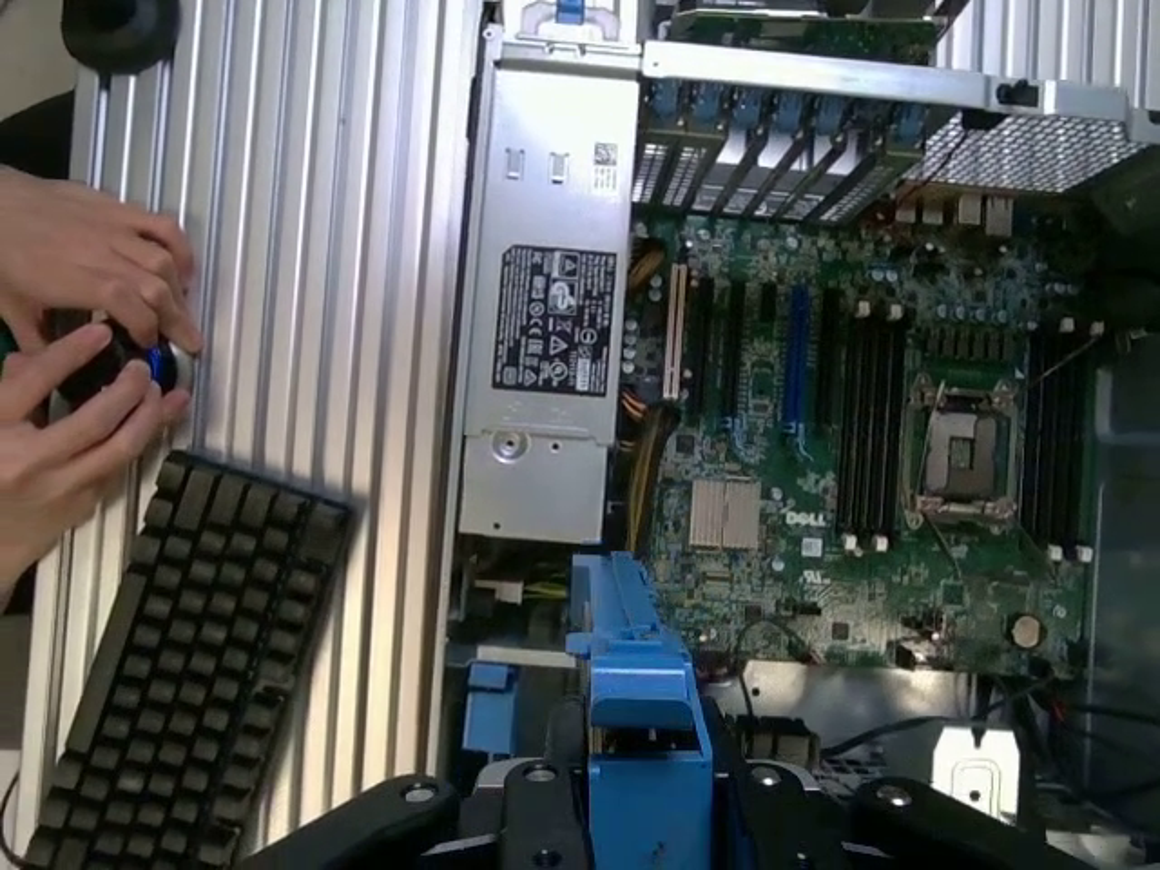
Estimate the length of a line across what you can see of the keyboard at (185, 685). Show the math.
Real size ≈ 12.2 cm
Edge pixels: (96, 654), (283, 720)
Size in pixels = √((283 - 96)² + (720 - 654)²) = 198 px
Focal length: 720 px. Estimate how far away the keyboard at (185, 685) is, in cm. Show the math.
Depth = focal length · real size / size in pixels = 720 · 12.2 / 198 = 44.4 cm
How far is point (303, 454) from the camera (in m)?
0.475
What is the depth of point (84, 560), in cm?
47.2
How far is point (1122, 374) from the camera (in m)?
0.460
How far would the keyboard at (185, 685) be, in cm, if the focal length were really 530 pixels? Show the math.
Depth = focal length · real size / size in pixels = 530 · 12.2 / 198 = 32.7 cm
